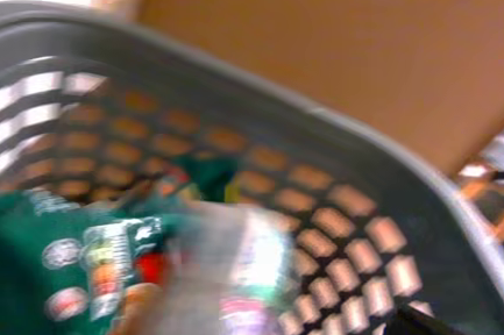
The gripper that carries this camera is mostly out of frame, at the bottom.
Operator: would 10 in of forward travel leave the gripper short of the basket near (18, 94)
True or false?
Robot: false
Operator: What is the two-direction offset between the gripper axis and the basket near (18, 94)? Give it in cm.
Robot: 11.5 cm to the left, 2.4 cm up
